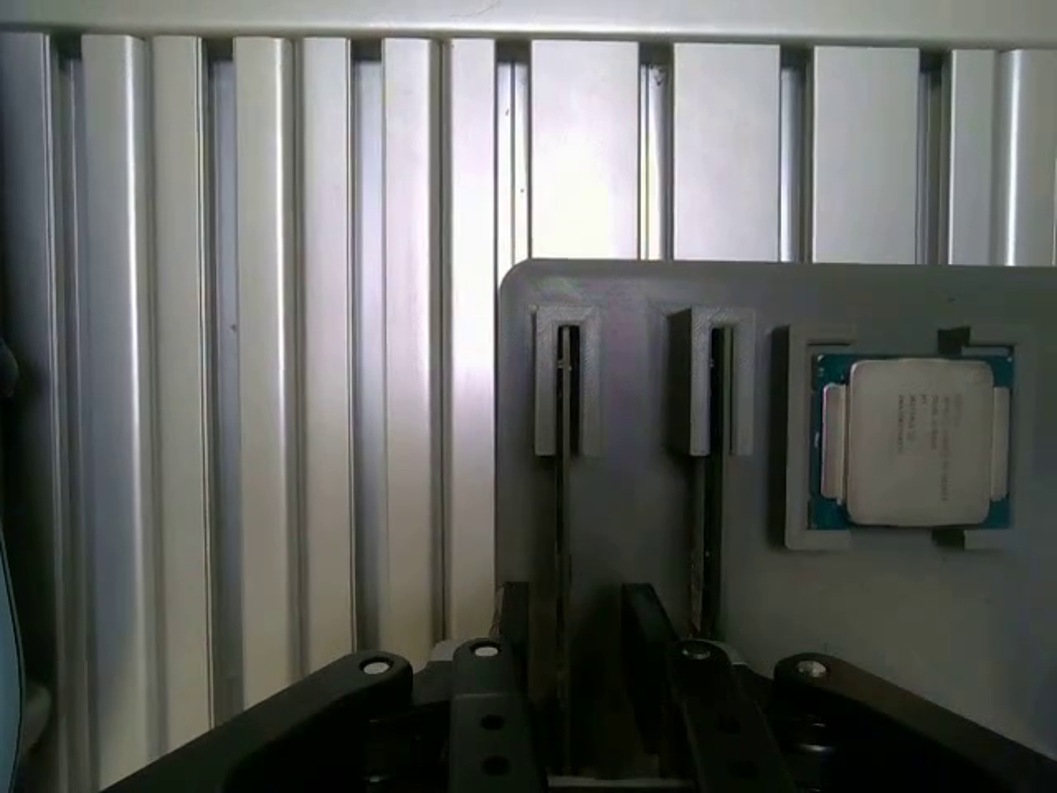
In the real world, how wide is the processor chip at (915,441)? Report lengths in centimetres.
about 5.0 cm

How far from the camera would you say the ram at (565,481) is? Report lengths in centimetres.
about 16.2 cm

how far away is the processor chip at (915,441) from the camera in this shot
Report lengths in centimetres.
about 16.2 cm

